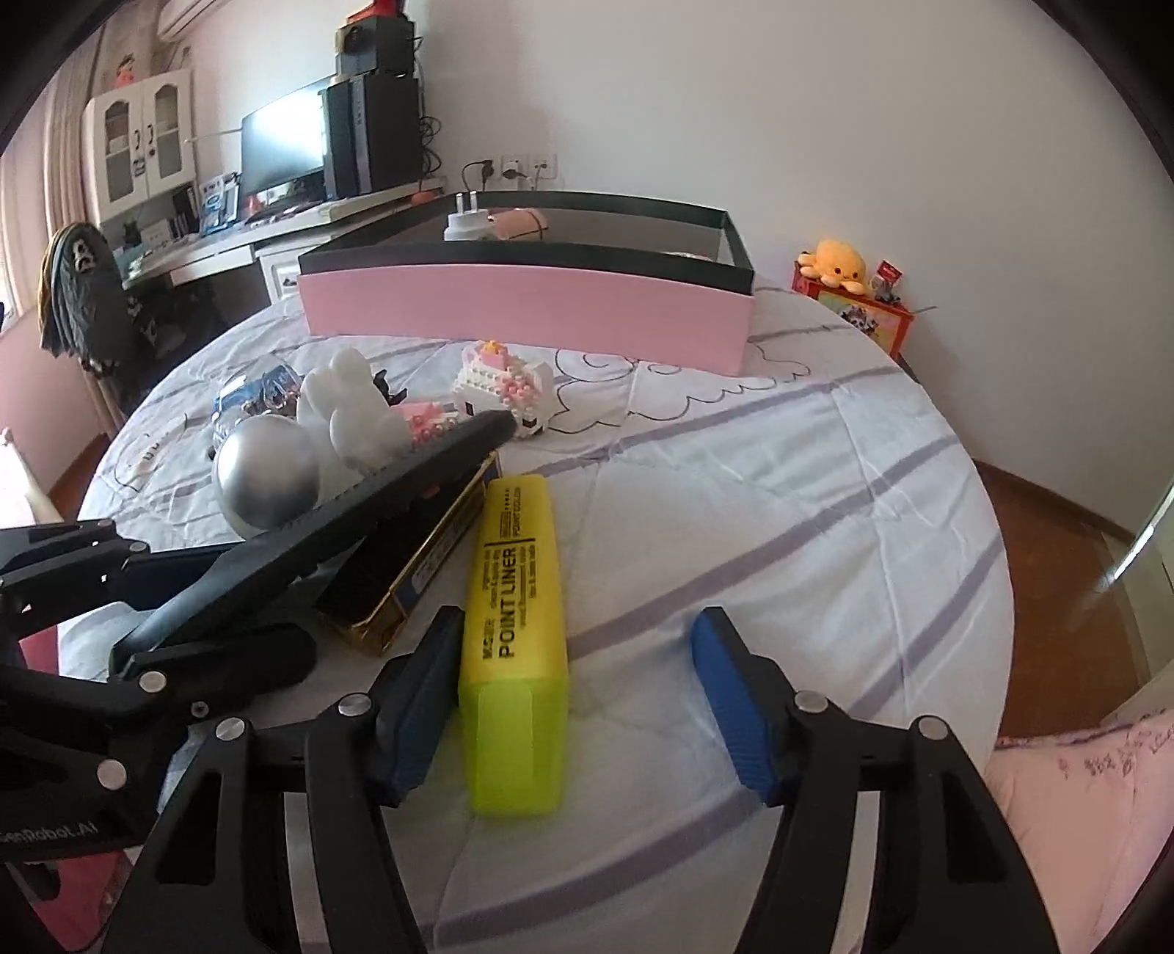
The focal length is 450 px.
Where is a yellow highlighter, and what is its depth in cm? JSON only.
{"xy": [515, 680], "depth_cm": 9.0}
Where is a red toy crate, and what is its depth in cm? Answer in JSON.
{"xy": [886, 323], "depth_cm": 92.3}
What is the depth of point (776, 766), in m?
0.062
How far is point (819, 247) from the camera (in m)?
0.920
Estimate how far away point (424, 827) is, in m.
0.077
